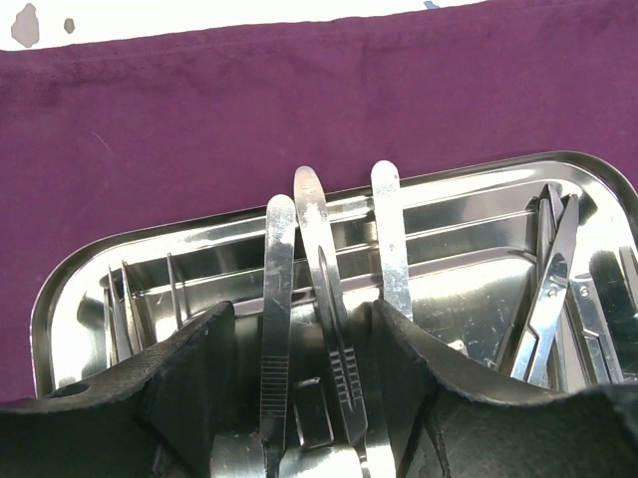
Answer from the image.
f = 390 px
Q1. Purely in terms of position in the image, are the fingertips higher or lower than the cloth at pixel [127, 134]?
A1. lower

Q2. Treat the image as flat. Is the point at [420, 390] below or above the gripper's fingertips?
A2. below

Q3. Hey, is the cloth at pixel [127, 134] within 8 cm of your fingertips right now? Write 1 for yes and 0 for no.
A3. 0

